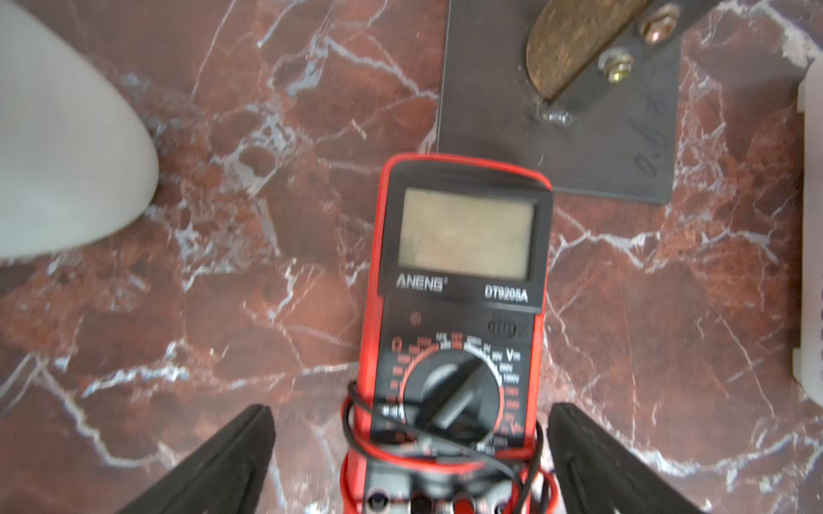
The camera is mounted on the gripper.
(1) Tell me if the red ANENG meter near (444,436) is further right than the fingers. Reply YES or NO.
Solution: YES
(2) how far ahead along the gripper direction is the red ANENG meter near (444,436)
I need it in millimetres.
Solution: about 17 millimetres
